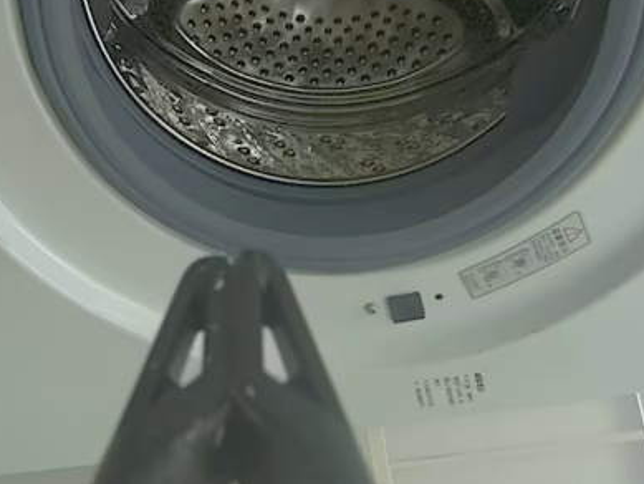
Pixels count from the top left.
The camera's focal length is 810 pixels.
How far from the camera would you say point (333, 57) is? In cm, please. 86 cm
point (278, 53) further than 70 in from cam no
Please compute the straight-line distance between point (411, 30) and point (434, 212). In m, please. 0.38 m
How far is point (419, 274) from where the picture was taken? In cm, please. 54 cm
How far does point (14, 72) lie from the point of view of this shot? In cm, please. 46 cm
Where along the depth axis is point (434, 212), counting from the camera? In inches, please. 21 in
